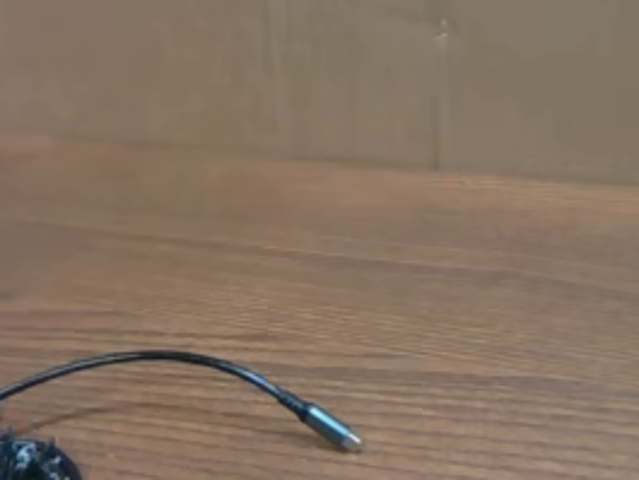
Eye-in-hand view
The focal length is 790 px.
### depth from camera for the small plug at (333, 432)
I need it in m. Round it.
0.37 meters

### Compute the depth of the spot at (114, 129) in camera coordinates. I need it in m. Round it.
0.76 meters

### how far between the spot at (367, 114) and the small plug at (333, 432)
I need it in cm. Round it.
35 centimeters

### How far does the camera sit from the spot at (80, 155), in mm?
741 millimeters

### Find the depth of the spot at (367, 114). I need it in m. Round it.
0.66 meters

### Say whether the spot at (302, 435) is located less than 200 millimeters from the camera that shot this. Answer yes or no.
No

